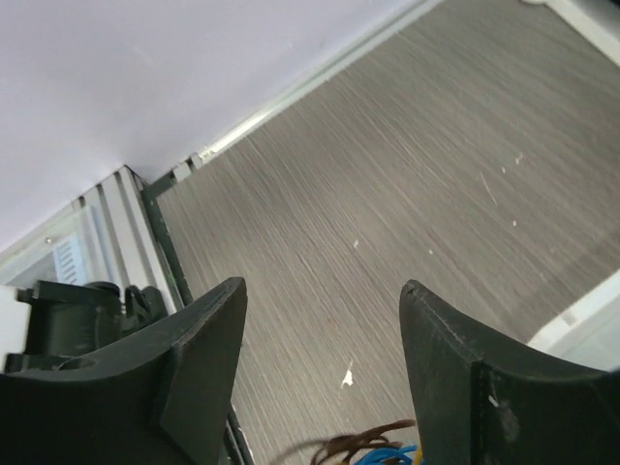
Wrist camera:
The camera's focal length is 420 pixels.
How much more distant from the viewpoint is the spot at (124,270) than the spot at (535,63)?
75 millimetres
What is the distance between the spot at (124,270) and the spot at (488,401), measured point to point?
488 millimetres
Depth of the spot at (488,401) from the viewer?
66 millimetres
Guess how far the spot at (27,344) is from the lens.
274 millimetres
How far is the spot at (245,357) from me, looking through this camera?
379 millimetres
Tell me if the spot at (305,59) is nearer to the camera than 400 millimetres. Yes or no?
No
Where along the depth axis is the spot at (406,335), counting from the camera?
133 millimetres
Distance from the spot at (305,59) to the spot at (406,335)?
541 millimetres
